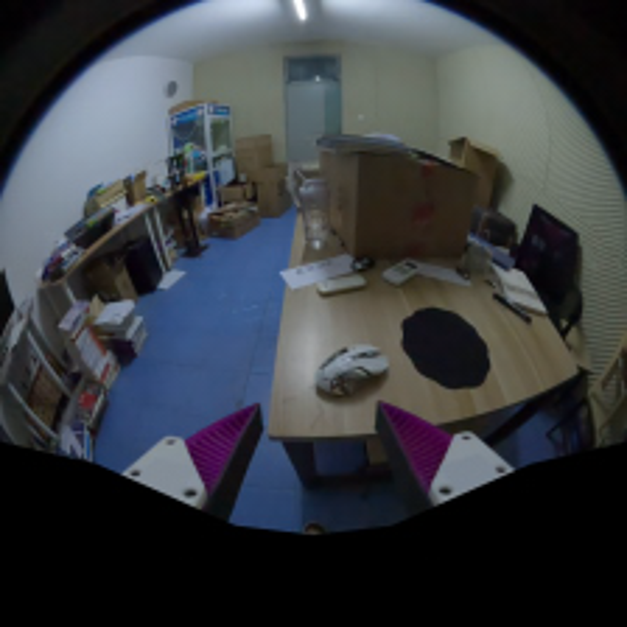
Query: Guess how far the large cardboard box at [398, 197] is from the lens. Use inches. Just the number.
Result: 22.5
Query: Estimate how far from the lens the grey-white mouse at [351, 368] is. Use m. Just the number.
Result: 0.365
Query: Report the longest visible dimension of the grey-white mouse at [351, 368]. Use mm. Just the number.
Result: 120
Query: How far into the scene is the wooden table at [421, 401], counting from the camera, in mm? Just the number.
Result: 352
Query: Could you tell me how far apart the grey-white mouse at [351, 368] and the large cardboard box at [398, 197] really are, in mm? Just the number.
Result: 474
